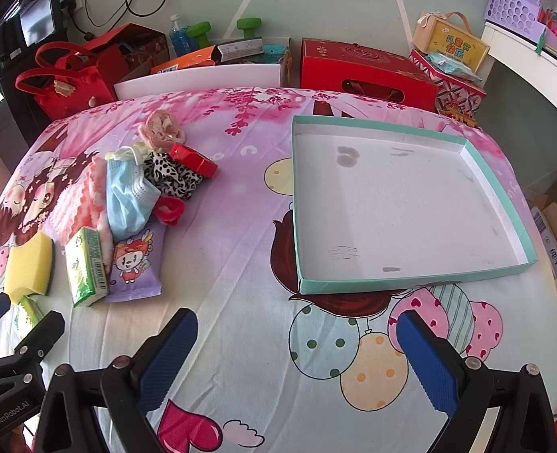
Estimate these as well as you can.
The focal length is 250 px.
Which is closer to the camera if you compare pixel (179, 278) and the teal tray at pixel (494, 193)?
Pixel (179, 278).
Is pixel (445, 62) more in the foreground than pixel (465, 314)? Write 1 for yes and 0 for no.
0
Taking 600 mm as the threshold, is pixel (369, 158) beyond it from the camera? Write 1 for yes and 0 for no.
0
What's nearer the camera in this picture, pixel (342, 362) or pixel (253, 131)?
Pixel (342, 362).
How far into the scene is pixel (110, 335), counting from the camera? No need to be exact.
~169 mm.
